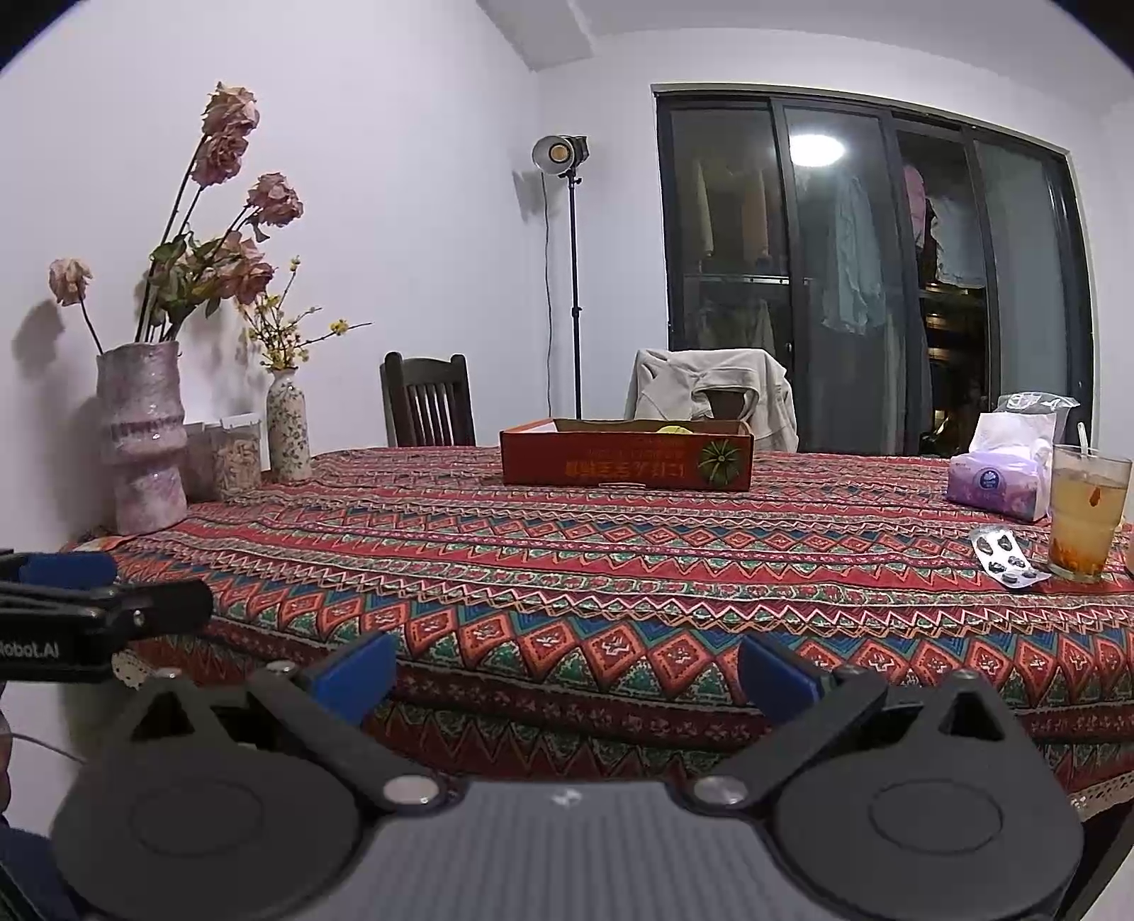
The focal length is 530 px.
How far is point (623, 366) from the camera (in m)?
2.164
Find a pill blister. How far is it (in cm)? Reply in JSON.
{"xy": [1001, 557], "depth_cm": 32.2}
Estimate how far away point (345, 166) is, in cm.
96.6
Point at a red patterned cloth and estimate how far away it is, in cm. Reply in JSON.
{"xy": [568, 628], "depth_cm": 28.8}
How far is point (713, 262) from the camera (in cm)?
217.0
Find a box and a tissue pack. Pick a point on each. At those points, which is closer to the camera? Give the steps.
Box: at (549, 452), depth ≈ 66.8 cm
Tissue pack: at (1006, 484), depth ≈ 45.2 cm
Comparison: 45.2 < 66.8
Closer to the camera: tissue pack
